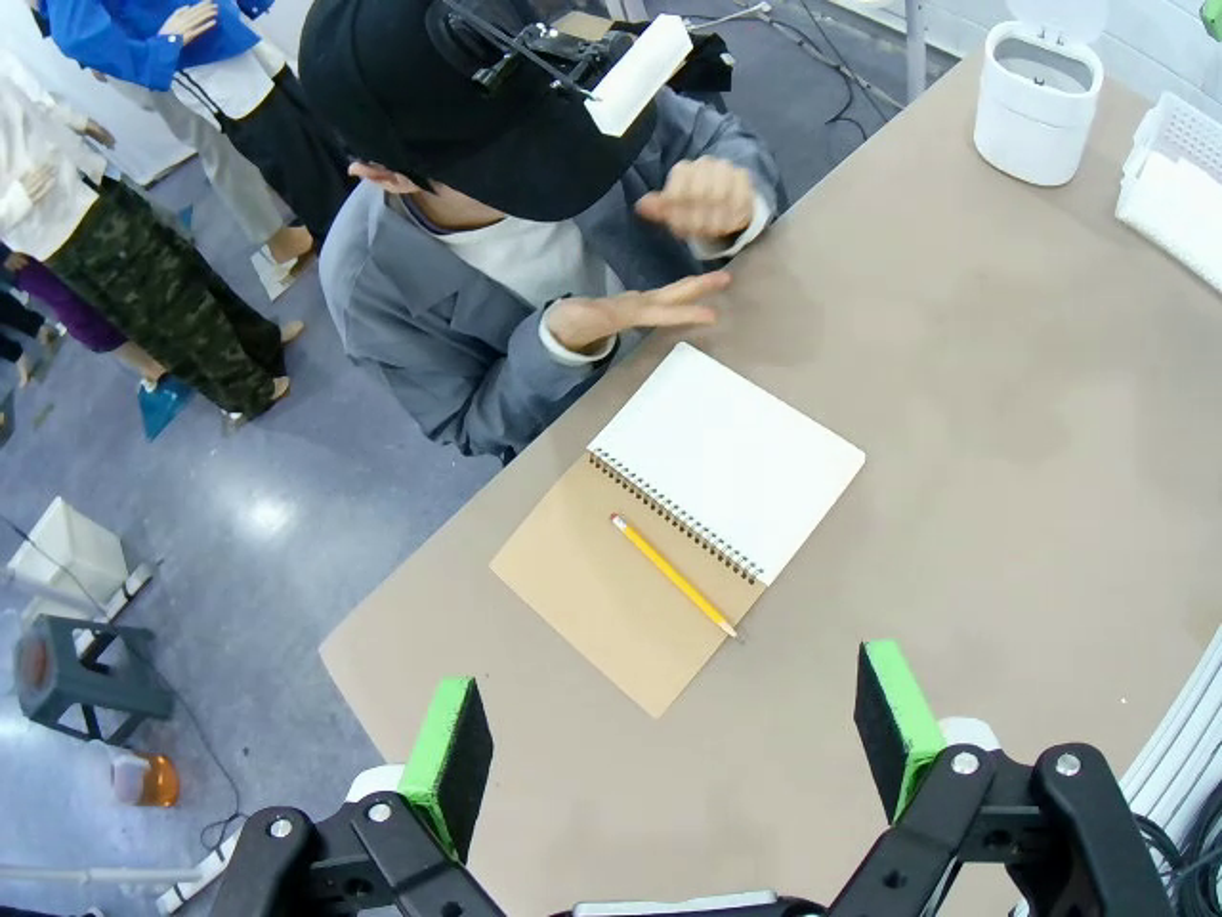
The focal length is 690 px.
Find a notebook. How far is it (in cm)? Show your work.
Position in the image: (715, 469)
Opposite edges: (570, 645), (776, 398)
Size in pixels = √((776 − 570)² + (645 − 398)²) = 322 px
Actual size ≈ 28.1 cm
Distance = focal length × actual size / size in pixels = 690 × 28.1 / 322 = 60.2 cm
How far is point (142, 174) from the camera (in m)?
2.83
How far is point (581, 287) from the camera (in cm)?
71.1
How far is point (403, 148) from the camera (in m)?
0.39
